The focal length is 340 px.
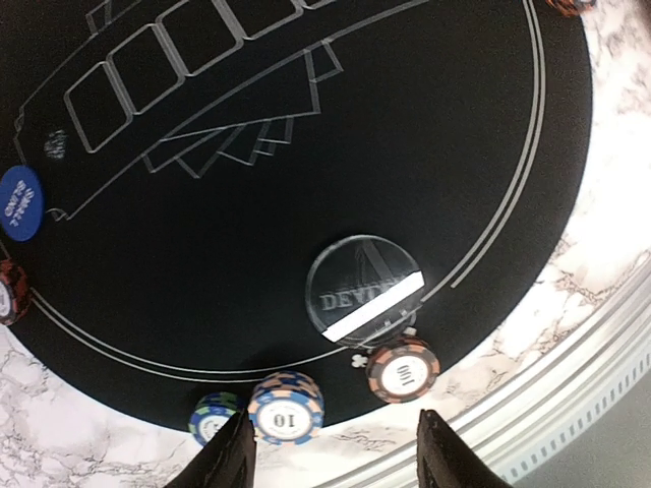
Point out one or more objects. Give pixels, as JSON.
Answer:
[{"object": "clear dealer button", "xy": [365, 291]}]

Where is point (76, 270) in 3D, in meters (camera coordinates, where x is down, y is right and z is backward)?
(0.012, -0.154, -0.168)

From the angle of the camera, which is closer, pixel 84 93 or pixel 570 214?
pixel 84 93

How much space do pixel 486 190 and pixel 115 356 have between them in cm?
24.4

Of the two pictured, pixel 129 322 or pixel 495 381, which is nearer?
pixel 129 322

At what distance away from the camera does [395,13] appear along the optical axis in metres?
0.15

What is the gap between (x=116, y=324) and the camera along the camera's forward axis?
177 mm

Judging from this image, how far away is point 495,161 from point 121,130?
0.21 metres

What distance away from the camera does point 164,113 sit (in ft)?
0.51

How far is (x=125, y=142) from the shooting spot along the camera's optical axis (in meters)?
0.16

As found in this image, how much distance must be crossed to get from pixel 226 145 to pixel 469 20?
0.499ft

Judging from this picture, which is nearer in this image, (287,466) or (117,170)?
(117,170)

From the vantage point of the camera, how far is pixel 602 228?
18.7 centimetres

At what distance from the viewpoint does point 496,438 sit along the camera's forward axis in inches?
8.65

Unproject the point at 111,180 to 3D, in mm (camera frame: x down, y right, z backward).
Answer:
(-39, -121, -160)

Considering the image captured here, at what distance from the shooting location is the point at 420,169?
170mm

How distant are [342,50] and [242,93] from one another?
5.5 cm

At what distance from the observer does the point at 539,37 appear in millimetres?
156
